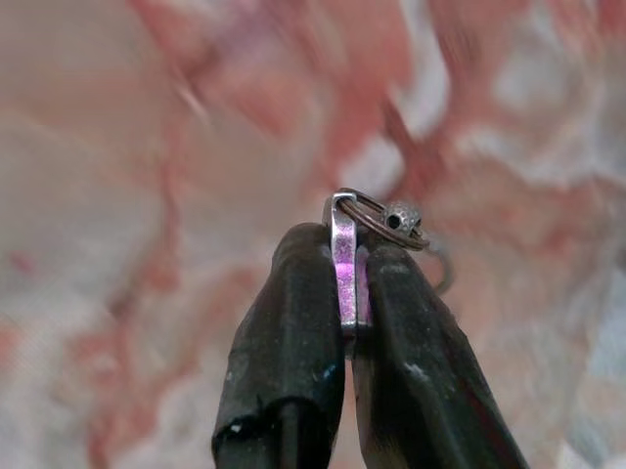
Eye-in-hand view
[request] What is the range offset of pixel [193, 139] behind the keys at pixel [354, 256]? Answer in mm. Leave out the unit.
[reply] 44
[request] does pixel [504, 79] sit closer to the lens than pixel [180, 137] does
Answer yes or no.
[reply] No.
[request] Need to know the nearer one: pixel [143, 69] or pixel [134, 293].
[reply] pixel [143, 69]
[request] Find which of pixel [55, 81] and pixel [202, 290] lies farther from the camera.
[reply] pixel [202, 290]
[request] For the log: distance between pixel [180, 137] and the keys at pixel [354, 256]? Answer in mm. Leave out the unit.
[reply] 75
